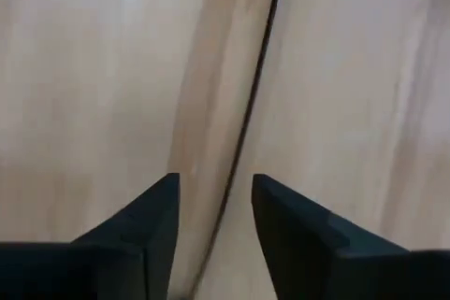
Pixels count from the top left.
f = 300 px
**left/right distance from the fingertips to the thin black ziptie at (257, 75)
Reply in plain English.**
Centering the tool tip on the thin black ziptie at (257, 75) calls for a sideways translation of 1.8 cm right.

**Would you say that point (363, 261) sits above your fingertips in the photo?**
No.

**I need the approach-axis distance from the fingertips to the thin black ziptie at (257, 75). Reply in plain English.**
Looking down the gripper's axis, the fingertips are behind the thin black ziptie at (257, 75) by 3.2 cm.

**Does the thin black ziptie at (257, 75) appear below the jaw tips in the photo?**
No.

